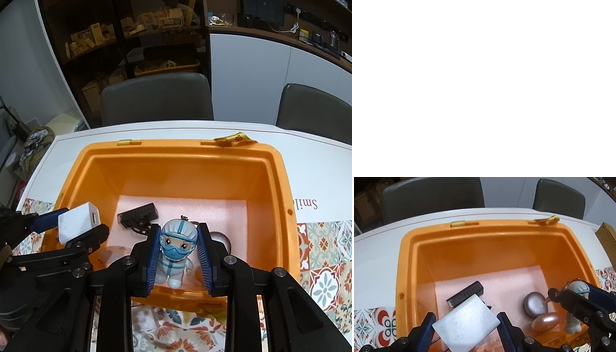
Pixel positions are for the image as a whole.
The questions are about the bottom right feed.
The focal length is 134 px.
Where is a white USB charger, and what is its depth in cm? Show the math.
Location: (467, 330)
Edges: (453, 309), (480, 342)
Apparent size = √((480 - 453)² + (342 - 309)²) = 43 px
True size ≈ 3.4 cm
Depth = focal length · true size / apparent size = 134 · 3.4 / 43 = 10.6 cm
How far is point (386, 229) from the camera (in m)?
0.373
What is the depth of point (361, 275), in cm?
30.0
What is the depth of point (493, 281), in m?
0.282
